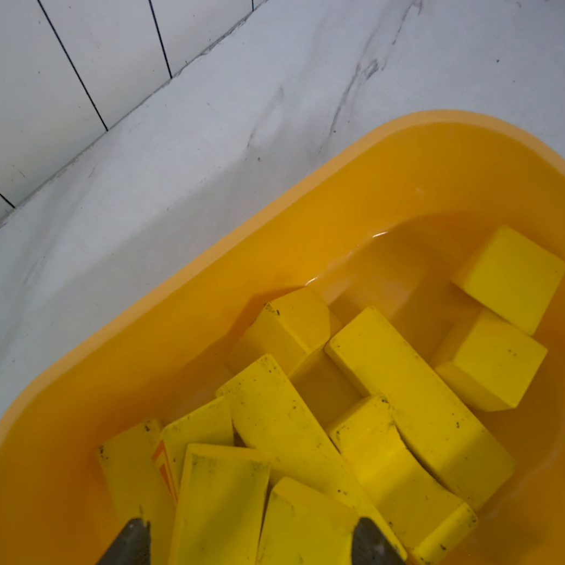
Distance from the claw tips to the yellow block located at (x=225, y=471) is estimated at 3.7 cm.
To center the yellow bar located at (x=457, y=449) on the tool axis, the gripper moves 9.3 cm right and 2.7 cm down.
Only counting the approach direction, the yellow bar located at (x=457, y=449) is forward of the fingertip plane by 5.6 cm.
